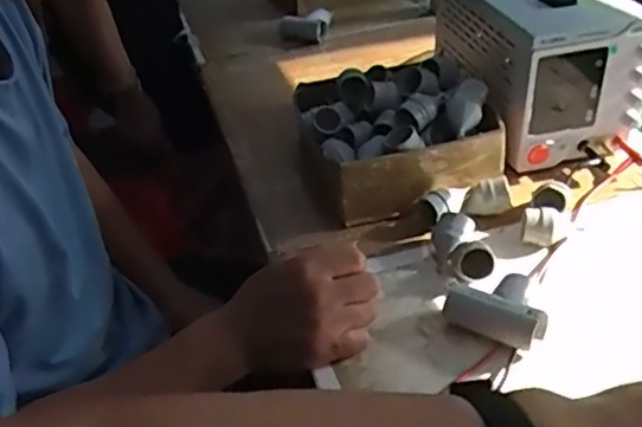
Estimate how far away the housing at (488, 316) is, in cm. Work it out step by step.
Opposite edges: (443, 315), (547, 315)
Actual span ~ 8.3 cm
Apparent span = 547 - 443 = 104 px
Focal length ~ 670 px
Distance from the camera = focal length * actual span / apparent span = 670 * 8.3 / 104 = 53.5 cm
